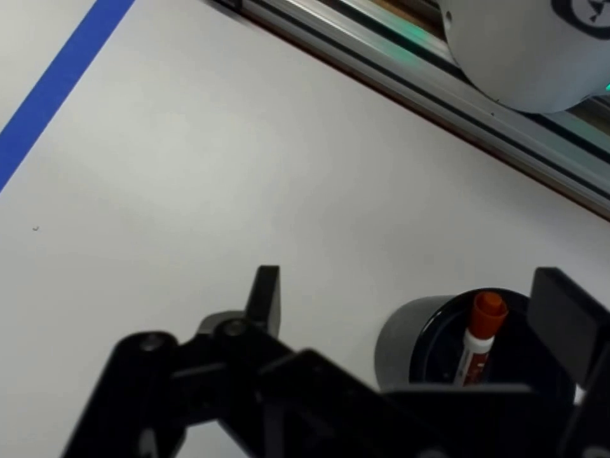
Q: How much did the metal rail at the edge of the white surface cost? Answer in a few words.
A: Can't tell from the photo.
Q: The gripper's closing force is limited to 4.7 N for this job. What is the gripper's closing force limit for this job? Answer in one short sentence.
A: The closing force limit is 4.7 N.
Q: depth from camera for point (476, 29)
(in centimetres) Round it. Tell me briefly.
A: 33 centimeters, roughly.
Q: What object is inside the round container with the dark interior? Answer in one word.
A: Marker
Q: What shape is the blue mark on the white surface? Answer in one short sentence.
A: It is a long, straight strip.
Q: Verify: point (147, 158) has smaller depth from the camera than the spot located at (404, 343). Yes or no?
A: no
